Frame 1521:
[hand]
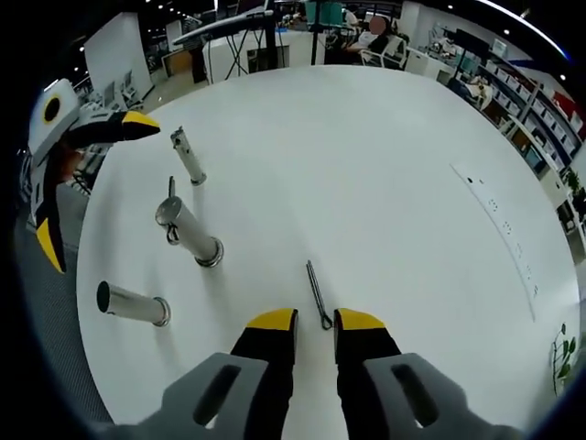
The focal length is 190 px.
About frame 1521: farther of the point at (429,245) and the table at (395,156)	The table at (395,156)
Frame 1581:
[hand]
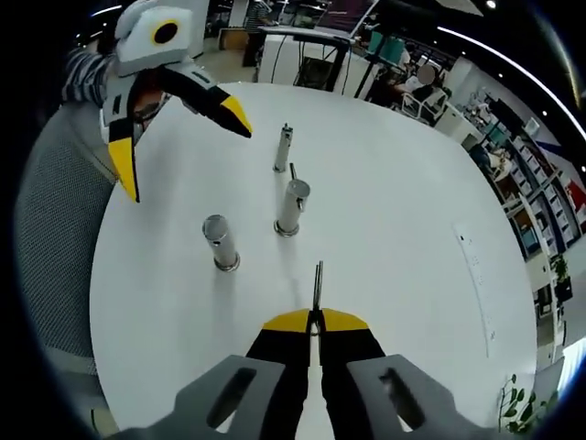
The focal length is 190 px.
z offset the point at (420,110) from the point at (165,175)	157.1 cm
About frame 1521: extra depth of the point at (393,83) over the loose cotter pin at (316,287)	24.2 cm
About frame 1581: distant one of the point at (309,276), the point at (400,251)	The point at (400,251)
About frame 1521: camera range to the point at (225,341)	11.2 cm
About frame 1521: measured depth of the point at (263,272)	13.9 cm
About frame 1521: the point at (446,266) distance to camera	14.3 cm
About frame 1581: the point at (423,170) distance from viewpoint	36.6 cm
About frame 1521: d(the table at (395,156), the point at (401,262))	13.7 cm
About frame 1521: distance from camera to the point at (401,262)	14.5 cm
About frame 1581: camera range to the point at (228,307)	15.2 cm
